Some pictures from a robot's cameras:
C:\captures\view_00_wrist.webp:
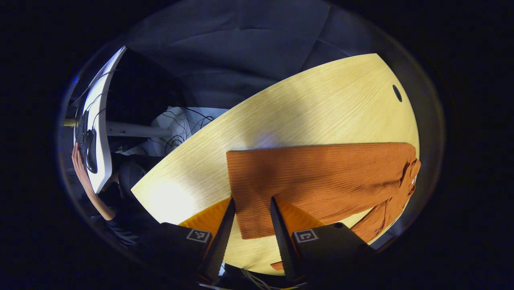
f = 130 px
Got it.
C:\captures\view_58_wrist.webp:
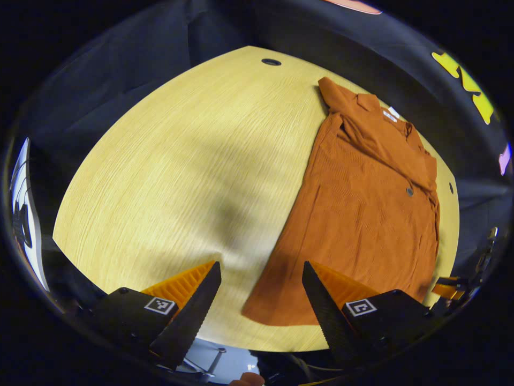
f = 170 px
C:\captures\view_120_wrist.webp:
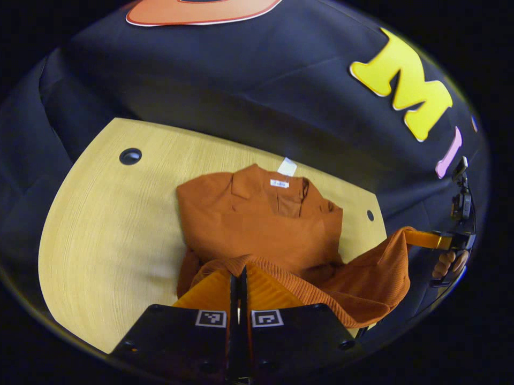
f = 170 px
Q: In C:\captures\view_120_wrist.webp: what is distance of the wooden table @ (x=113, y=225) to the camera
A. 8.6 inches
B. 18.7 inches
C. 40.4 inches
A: A
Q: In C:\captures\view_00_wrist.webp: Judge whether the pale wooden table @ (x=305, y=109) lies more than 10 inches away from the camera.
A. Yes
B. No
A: B
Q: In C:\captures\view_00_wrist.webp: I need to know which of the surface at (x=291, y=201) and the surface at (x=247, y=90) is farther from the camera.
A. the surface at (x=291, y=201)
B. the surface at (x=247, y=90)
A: B
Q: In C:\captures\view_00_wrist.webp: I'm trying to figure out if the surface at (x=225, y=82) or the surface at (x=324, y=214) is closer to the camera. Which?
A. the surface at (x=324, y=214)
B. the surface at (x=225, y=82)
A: A
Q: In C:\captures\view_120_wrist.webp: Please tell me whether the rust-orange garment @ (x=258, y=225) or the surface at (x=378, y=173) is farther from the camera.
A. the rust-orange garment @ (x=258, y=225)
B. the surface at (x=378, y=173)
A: B
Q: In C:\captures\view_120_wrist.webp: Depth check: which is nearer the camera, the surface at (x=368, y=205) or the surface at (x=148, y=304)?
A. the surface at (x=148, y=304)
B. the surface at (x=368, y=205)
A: A
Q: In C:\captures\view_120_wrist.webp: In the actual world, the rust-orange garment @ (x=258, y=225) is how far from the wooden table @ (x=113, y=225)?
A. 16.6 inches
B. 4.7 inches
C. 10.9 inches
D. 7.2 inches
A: C
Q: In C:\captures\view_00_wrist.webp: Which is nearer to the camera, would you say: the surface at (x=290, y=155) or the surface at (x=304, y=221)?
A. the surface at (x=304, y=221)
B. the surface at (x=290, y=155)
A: A
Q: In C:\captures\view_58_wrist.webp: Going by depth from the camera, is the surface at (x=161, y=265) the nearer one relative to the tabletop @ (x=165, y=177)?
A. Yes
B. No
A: A
